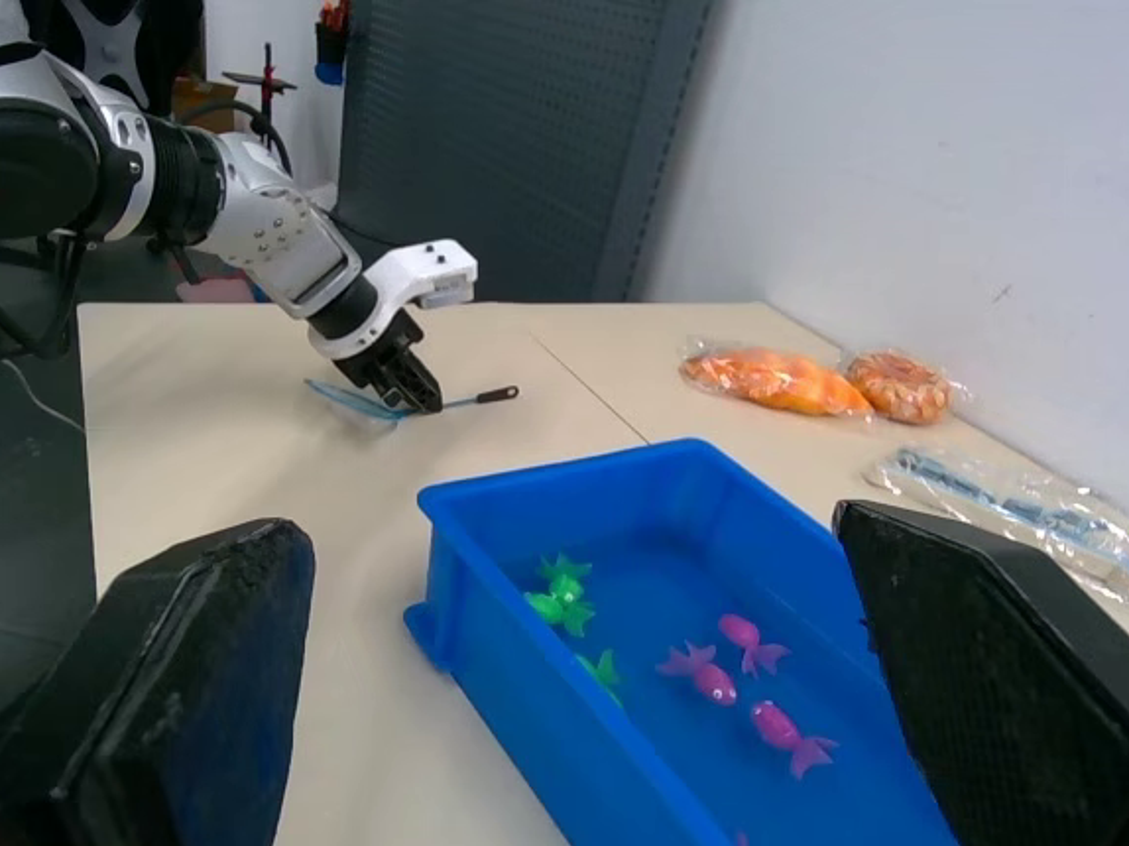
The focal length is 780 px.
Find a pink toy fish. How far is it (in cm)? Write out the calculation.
Pixel: (711, 679)
Endpoints: (672, 651), (736, 687)
Span in pixels = sqrt((736 - 672)^2 + (687 - 651)^2) = 73 px
Physical span: about 3.4 cm
Distance = focal length * physical span / span in pixels = 780 * 3.4 / 73 = 36.3 cm
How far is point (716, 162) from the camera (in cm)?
102.1
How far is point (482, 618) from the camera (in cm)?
31.9
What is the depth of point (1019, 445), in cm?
75.9
